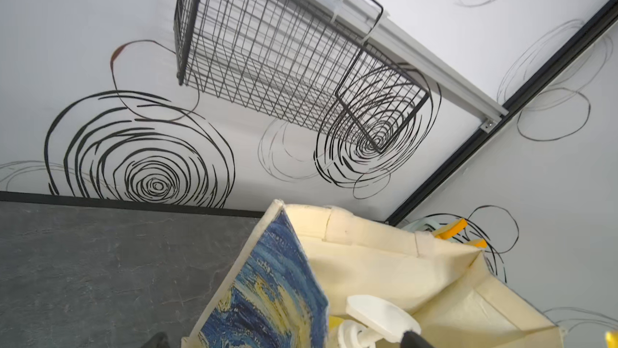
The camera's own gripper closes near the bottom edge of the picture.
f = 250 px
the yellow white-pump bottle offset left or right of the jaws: right: 2.1 in
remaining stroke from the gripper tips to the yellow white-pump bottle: 2.3 in
